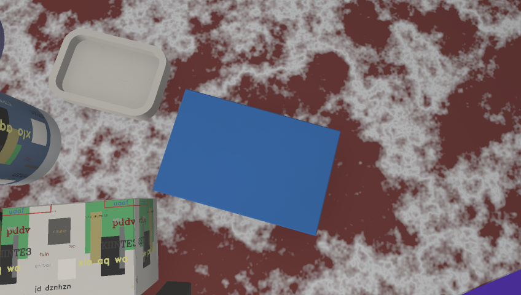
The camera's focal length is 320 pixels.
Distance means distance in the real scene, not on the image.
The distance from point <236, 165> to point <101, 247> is 105 mm.
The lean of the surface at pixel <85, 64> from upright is 90°.
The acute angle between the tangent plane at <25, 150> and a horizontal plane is 90°.
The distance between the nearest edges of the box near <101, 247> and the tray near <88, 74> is 68 mm.
